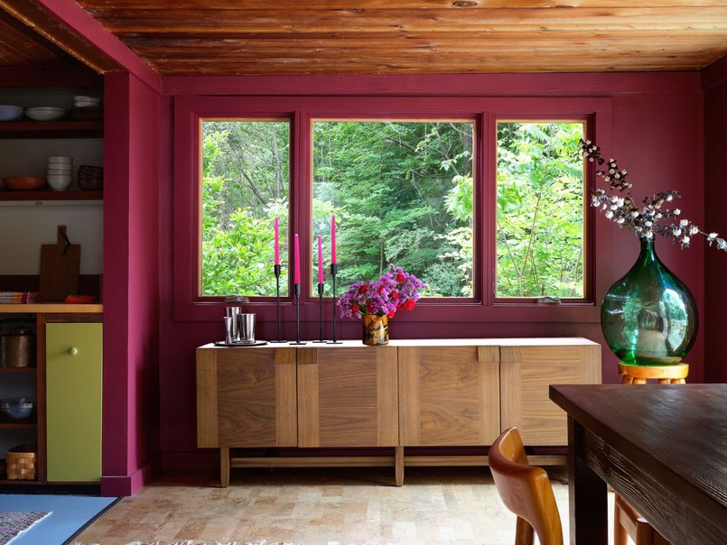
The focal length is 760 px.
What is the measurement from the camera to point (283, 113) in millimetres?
4651

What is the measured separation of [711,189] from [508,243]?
4.00 ft

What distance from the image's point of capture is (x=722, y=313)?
427 cm

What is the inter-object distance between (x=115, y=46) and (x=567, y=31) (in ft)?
7.42

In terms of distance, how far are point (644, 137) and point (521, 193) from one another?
805 mm

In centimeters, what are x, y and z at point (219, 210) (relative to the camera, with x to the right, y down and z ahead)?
(-89, -38, 470)

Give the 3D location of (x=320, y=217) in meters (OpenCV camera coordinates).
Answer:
(-0.27, -0.34, 4.70)

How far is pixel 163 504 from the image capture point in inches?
153

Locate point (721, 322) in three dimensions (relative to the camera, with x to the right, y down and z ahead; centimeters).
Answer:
(205, 29, 429)

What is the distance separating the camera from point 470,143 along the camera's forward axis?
467 cm

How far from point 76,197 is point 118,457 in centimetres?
149

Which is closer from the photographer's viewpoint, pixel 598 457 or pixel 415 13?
pixel 598 457

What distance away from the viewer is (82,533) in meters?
3.42

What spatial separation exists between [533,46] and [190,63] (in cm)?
191

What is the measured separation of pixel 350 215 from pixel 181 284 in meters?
1.11

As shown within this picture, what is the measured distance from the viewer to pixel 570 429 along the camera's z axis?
6.49 feet

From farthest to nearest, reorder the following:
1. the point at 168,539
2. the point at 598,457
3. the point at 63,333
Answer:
1. the point at 63,333
2. the point at 168,539
3. the point at 598,457

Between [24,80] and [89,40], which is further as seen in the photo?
[24,80]

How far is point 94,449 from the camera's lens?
4060 millimetres

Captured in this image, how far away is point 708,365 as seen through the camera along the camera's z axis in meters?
4.48

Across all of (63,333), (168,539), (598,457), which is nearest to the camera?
(598,457)

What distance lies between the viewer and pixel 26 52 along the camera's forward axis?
4.19 metres

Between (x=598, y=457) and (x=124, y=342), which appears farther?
(x=124, y=342)
